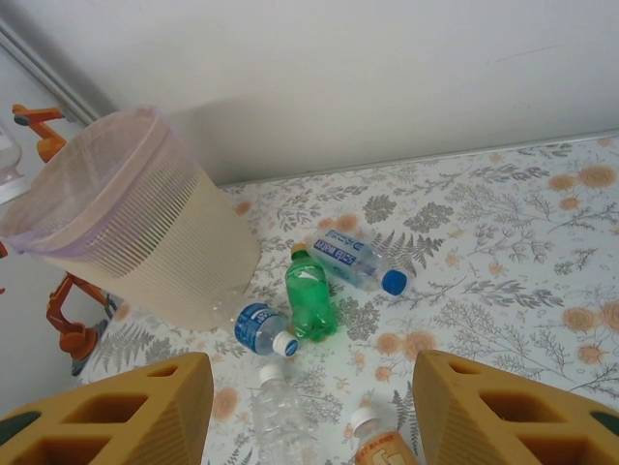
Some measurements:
**If tape were laid horizontally from the left edge of the picture, which would it reach only using more tape, the white cap seen at (284,343) or the blue cap seen at (394,280)?
(A) the blue cap
(B) the white cap**
(A)

**If the arms must not cross, with one working from the image's left and the other from its right, which object goes to the right arm, the blue cap seen at (394,280) or the white cap seen at (284,343)?
(A) the blue cap
(B) the white cap**
(A)

